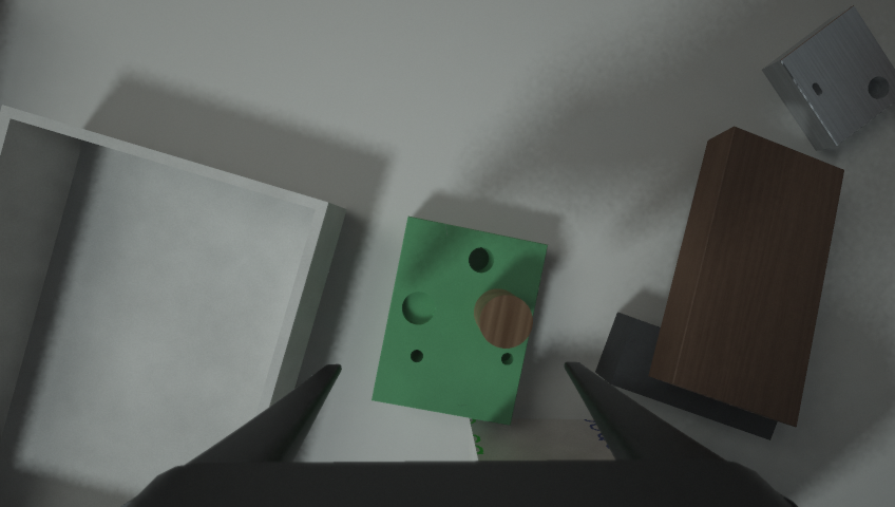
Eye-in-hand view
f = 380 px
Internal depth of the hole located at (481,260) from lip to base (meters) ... 0.02 m
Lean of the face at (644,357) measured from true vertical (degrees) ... 90°
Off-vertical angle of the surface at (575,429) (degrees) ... 0°
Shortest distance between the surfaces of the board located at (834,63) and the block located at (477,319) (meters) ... 0.18 m
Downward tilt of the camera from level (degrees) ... 87°
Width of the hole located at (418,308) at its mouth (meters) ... 0.02 m
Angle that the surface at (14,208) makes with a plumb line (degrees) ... 0°
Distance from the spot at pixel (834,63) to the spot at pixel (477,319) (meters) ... 0.26 m
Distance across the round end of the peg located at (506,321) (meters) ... 0.03 m
